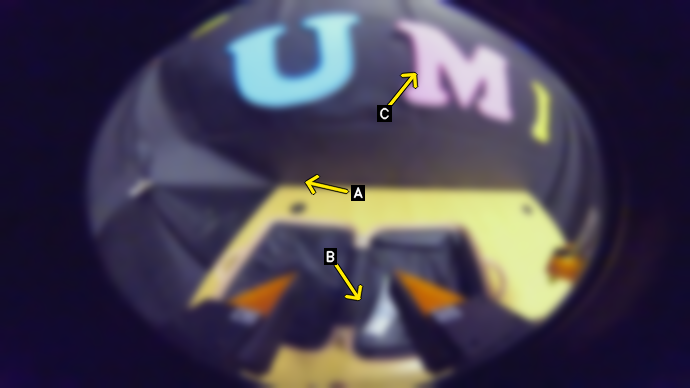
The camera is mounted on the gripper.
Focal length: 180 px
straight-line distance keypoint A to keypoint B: 17 inches
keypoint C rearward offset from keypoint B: 2 inches
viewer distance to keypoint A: 22 inches
